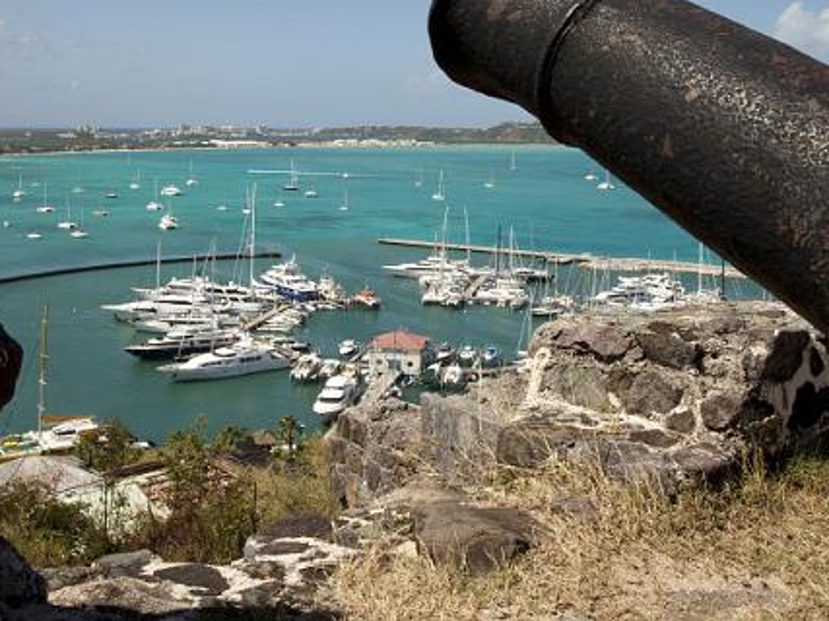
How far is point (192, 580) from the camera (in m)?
3.59
